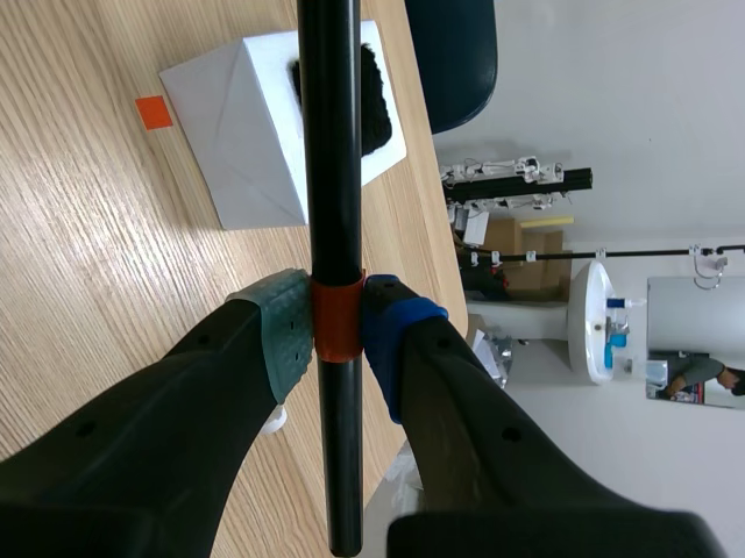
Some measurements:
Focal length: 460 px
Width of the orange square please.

18mm

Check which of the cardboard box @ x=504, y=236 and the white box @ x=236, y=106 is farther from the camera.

the cardboard box

